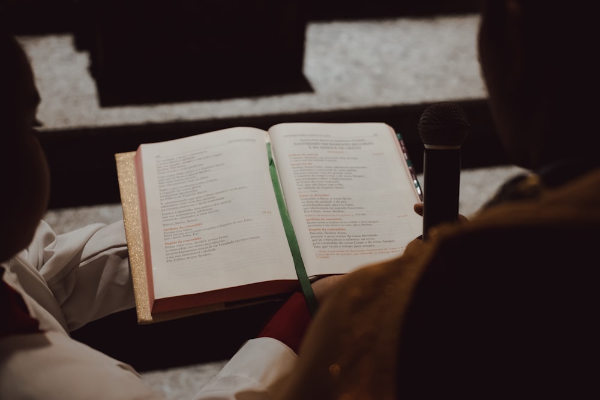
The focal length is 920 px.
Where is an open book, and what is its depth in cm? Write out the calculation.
Location: (262, 211)
Opposite edges: (128, 240), (416, 178)
Apparent span = √((416 - 128)² + (240 - 178)²) = 295 px
Physical span ≈ 36.9 cm
Distance = focal length · physical span / apparent span = 920 · 36.9 / 295 = 115.1 cm
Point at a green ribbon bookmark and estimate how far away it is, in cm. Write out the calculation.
Location: (291, 237)
Opposite edges: (266, 144), (313, 314)
Apparent span = √((313 - 266)² + (314 - 144)²) = 176 px
Physical span ≈ 21.1 cm
Distance = focal length · physical span / apparent span = 920 · 21.1 / 176 = 110.3 cm
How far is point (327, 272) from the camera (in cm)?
108.5
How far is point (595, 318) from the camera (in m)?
0.717
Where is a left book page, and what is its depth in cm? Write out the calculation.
Location: (210, 220)
Opposite edges: (198, 136), (223, 301)
Apparent span = √((223 - 198)² + (301 - 136)²) = 167 px
Physical span ≈ 20.7 cm
Distance = focal length · physical span / apparent span = 920 · 20.7 / 167 = 114.0 cm
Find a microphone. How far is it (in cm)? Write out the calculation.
Location: (441, 161)
Opposite edges: (426, 239), (446, 101)
Apparent span = √((446 - 426)² + (239 - 101)²) = 139 px
Physical span ≈ 14.9 cm
Distance = focal length · physical span / apparent span = 920 · 14.9 / 139 = 98.6 cm
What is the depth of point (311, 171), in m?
1.187
